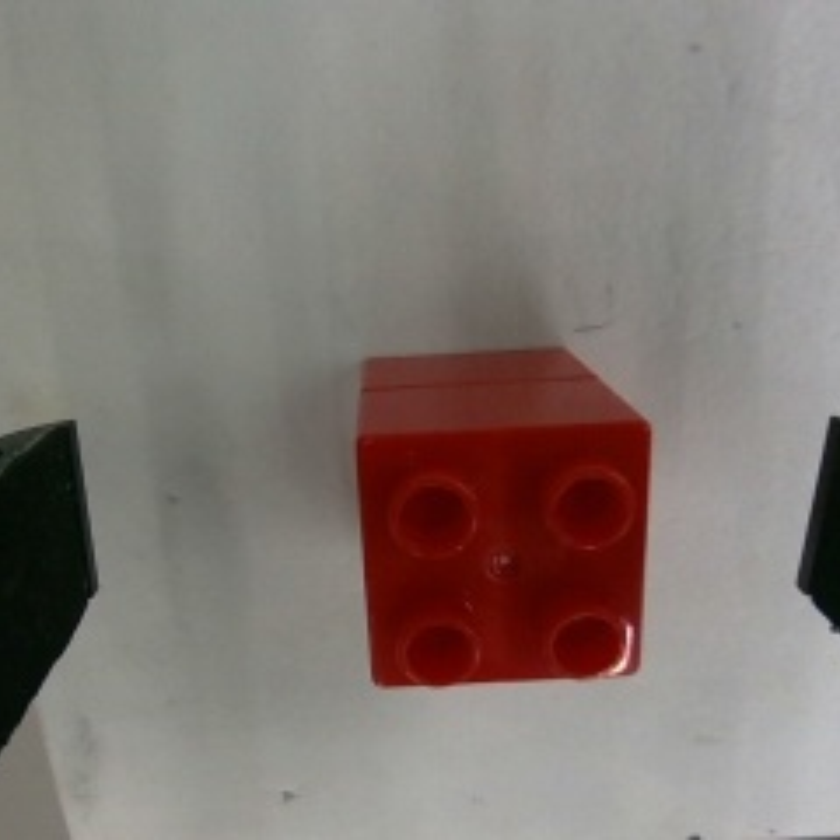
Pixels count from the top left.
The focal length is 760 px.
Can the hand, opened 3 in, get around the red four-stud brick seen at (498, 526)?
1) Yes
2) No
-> 1
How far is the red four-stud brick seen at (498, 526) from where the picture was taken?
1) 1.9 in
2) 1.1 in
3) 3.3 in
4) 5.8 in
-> 3
